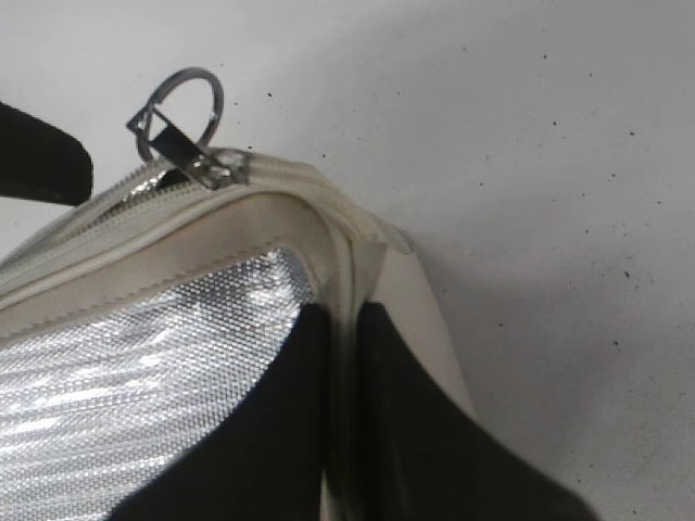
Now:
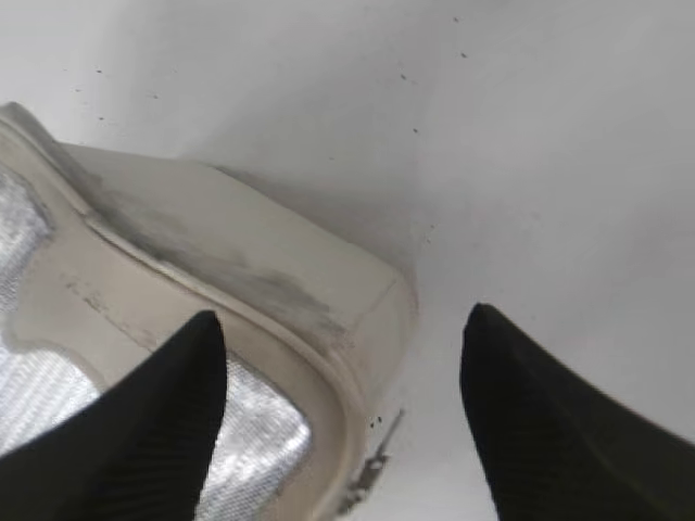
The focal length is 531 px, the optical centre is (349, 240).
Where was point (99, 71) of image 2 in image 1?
[257, 69]
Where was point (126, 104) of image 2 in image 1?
[272, 122]
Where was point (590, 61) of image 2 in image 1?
out of view
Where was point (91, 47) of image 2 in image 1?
[260, 38]
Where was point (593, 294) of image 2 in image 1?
out of view
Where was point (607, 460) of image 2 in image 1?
on the gripper
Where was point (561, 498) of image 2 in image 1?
on the gripper
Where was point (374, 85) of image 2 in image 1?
[581, 242]
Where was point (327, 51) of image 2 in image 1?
[542, 178]
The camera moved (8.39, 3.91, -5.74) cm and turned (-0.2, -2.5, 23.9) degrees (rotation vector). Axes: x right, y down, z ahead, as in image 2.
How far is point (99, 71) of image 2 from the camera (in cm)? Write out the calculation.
Same point in image 1: (257, 69)
Lens distortion: small
Without the rotation = (257, 69) rotated by (0.2, 2.5, -23.9) degrees = (219, 115)
Shift in x = 219 - 99 = 120 px
Pixels from centre = 219 - 349 = -130 px
Depth = (focal length · move right - pixels from centre · move ahead) / shift = (531 · 8.39 - (-130) · (-5.74)) / 120 = (4455.09 - 746.2) / 120 = 3708.89 / 120 = 30.9 cm
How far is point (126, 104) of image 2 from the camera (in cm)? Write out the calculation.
Same point in image 1: (272, 122)
Lens distortion: small
Without the rotation = (272, 122) rotated by (0.2, 2.5, -23.9) degrees = (254, 157)
Shift in x = 254 - 126 = 128 px
Pixels from centre = 254 - 349 = -95 px
Depth = (focal length · move right - pixels from centre · move ahead) / shift = (531 · 8.39 - (-95) · (-5.74)) / 128 = (4455.09 - 545.3) / 128 = 3909.79 / 128 = 30.5 cm
